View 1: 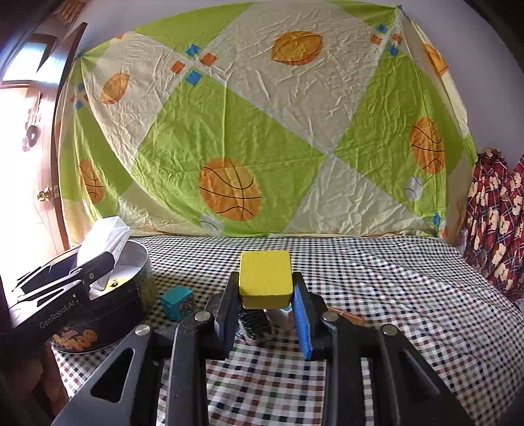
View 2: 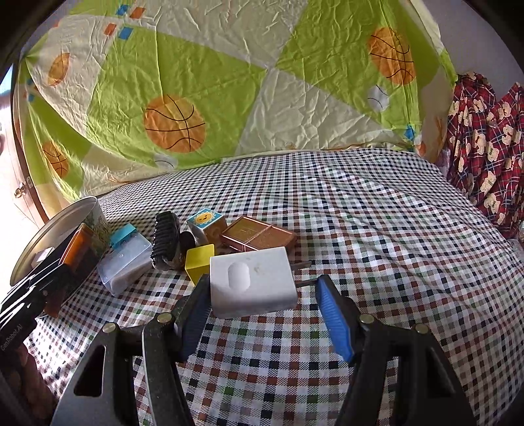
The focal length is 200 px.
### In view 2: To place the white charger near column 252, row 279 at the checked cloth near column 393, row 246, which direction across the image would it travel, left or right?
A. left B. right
B

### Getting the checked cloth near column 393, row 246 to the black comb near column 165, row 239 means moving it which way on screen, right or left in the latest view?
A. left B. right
A

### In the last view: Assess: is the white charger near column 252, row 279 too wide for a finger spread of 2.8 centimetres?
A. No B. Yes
B

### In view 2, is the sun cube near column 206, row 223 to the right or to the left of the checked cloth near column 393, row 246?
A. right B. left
B

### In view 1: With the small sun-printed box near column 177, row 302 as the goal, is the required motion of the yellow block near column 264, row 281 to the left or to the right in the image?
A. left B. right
A

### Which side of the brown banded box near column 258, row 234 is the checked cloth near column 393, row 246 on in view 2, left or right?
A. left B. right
B

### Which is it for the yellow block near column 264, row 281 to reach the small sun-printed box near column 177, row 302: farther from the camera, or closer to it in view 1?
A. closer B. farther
B

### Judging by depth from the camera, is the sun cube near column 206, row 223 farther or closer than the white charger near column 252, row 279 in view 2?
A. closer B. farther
B

